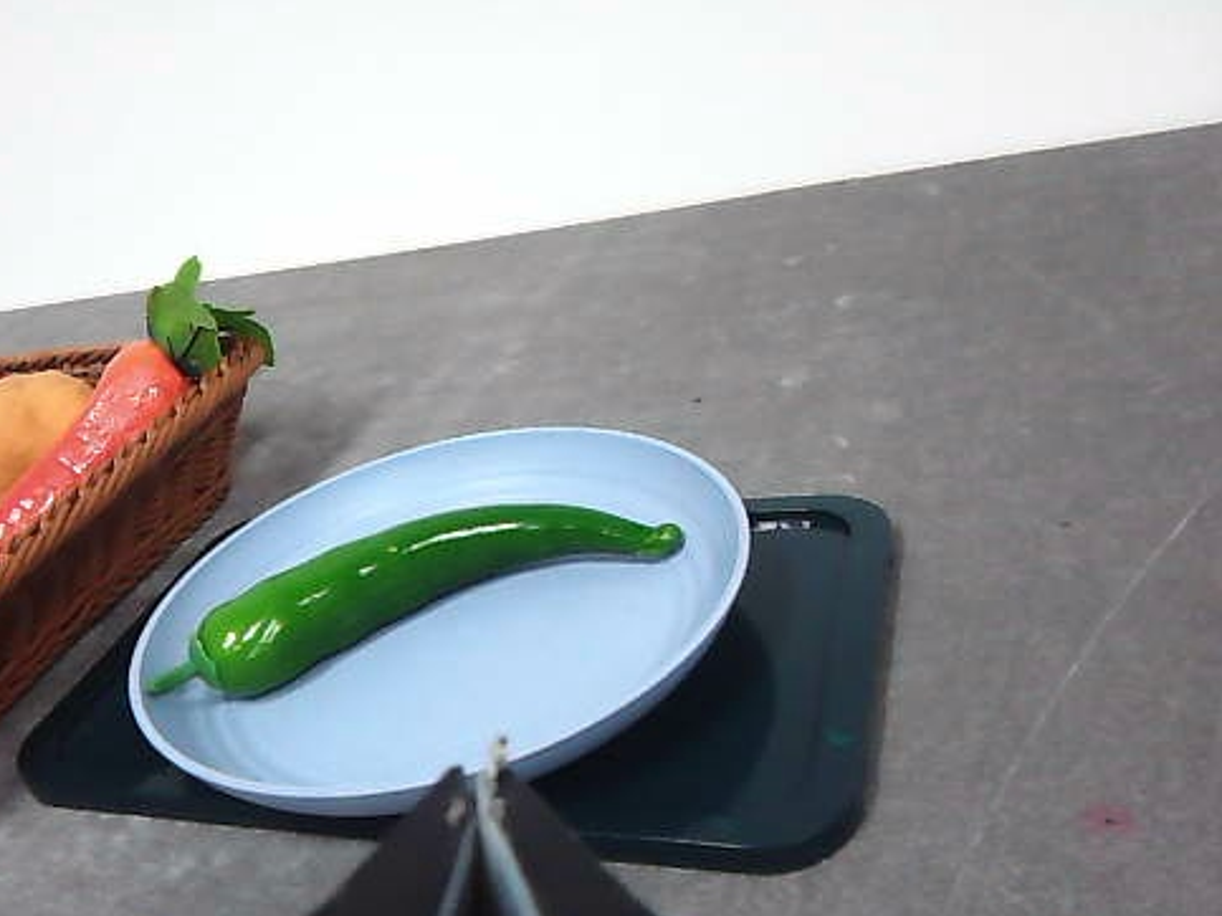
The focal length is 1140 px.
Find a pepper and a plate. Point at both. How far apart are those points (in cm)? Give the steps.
Pepper: at (320, 606), depth: about 36.6 cm
Plate: at (545, 656), depth: about 35.1 cm
Gap across the image: about 7.3 cm
Depth gap = 36.6 - 35.1 = 1.5 cm
Distance = sqrt(gap across the image^2 + depth gap^2) = sqrt(7.3^2 + 1.5^2) = 7.5 cm
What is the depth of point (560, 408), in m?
0.521
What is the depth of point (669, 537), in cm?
36.8
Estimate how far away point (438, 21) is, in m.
0.702
